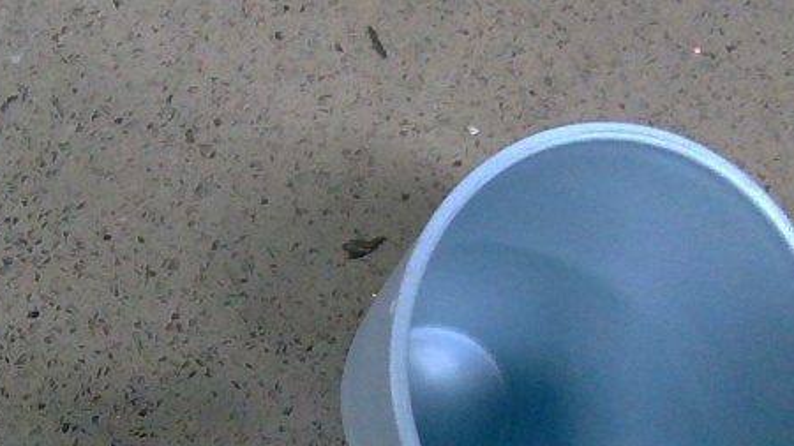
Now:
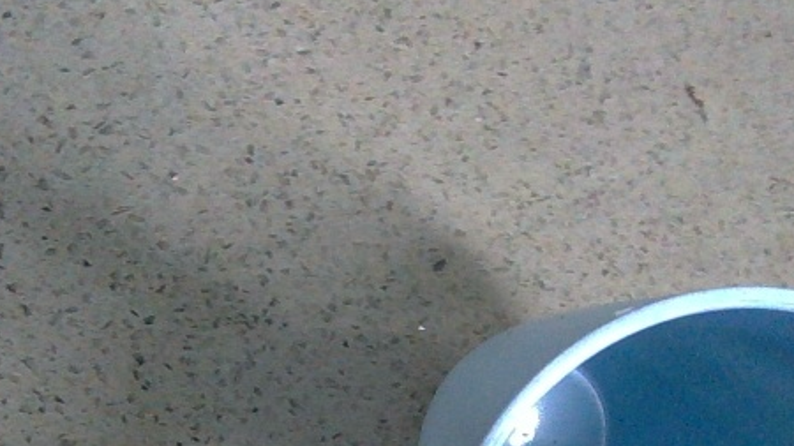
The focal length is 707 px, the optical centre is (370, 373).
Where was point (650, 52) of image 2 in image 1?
out of view
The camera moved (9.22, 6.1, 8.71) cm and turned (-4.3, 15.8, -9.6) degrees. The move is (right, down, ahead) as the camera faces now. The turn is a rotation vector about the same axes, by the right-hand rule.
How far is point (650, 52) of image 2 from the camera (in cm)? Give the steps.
Same point in image 1: out of view, so can't triangulate
Estimated depth ≈ 23.9 cm
